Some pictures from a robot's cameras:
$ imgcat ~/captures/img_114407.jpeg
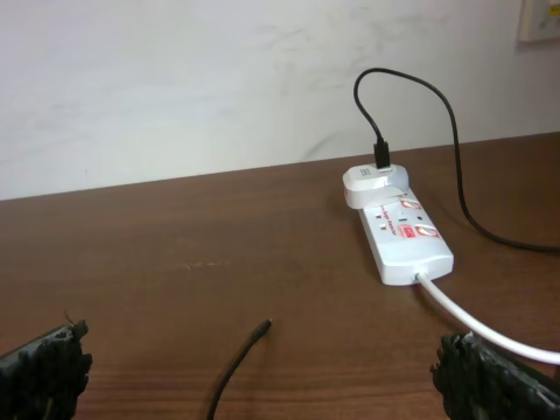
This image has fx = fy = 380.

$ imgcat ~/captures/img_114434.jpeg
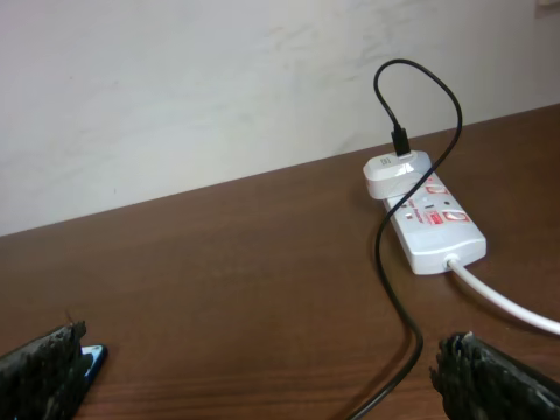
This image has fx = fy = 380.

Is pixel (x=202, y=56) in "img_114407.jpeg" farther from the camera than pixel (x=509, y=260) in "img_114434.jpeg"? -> Yes.
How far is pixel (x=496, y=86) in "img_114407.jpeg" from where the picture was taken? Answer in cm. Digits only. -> 56.6
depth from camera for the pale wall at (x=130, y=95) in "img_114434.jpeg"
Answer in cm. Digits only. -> 57.7
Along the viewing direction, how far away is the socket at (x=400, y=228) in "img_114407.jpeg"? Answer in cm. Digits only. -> 38.8
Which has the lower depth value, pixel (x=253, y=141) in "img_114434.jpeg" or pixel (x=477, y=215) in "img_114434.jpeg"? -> pixel (x=477, y=215) in "img_114434.jpeg"
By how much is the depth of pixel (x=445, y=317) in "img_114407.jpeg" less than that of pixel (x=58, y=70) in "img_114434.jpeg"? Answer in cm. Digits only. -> 24.6
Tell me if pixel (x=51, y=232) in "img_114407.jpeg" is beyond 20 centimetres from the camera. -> Yes.
